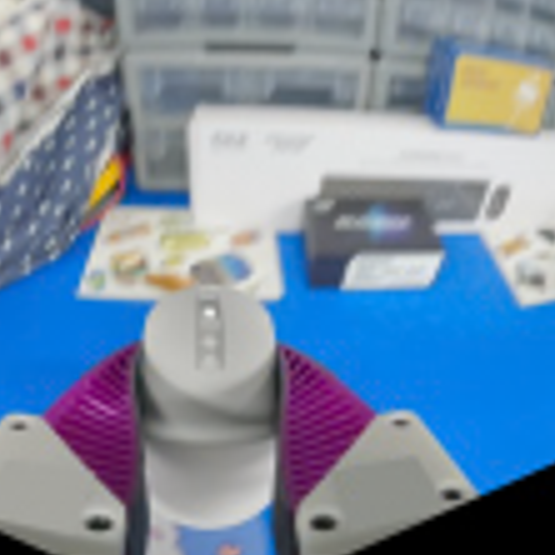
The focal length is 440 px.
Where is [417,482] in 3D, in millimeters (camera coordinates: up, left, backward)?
(-46, -32, -83)

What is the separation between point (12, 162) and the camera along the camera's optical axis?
0.374m

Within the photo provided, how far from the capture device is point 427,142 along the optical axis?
0.443 metres

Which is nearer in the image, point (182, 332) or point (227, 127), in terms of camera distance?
point (182, 332)

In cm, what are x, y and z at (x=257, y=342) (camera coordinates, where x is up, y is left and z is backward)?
(-2.1, 0.6, -14.2)

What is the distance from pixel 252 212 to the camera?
1.621ft

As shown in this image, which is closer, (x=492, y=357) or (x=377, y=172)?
(x=492, y=357)

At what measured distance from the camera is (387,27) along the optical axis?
1.335 ft

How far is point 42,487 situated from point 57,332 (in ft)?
1.150

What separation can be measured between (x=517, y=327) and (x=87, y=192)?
1.647 feet

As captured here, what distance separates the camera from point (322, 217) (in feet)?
1.503

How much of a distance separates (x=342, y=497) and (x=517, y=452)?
34.4 centimetres

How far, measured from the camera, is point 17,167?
37.1cm

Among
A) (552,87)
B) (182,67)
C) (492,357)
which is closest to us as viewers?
(492,357)

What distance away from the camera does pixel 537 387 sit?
373 millimetres

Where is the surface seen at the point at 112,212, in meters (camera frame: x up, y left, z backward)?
(0.078, 0.206, -0.518)

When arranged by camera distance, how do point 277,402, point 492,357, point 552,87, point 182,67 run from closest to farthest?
point 277,402 < point 492,357 < point 182,67 < point 552,87

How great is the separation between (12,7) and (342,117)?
0.412m

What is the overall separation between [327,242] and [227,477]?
1.022 feet

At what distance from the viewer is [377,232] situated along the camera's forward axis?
0.449 metres

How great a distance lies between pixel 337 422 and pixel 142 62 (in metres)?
0.442

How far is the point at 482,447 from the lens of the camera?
1.091ft

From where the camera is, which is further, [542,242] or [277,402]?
[542,242]
